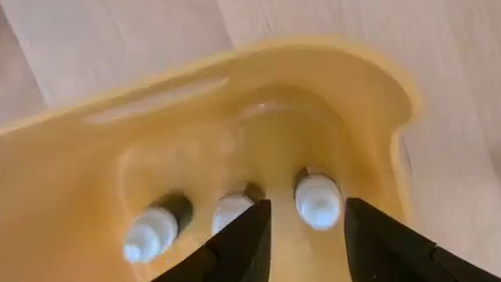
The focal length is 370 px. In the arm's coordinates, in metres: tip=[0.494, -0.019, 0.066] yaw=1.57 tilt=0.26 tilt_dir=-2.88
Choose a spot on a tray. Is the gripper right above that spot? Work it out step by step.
Tray: pixel (47, 169)
Going straight down, the gripper lands at: (311, 197)
Offset right in the picture ≈ -0.096 m
Offset up in the picture ≈ 0.010 m
Picture right, in the arm's axes = (cos(yaw), sin(yaw)) = (cos(1.57), sin(1.57)) = (0.001, 1.000)
Picture up, in the arm's axes = (-sin(yaw), cos(yaw)) = (-1.000, 0.001)
Move = offset right * picture right + offset up * picture up = -0.096 * (0.001, 1.000) + 0.010 * (-1.000, 0.001) = (-0.010, -0.096) m
Goal = tip + move = (0.494, -0.019) + (-0.010, -0.096) = (0.484, -0.115) m
Distance to move = sqrt((-0.010)^2 + (-0.096)^2) = 0.097 m
Lined up (within 0.02 m)? 0.097 >= 0.02, so no
